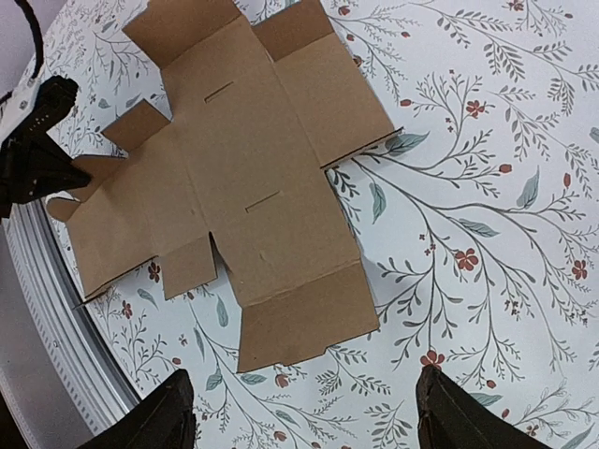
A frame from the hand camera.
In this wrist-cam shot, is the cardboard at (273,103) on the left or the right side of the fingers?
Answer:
left
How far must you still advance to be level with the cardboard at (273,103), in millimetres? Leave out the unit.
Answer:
190
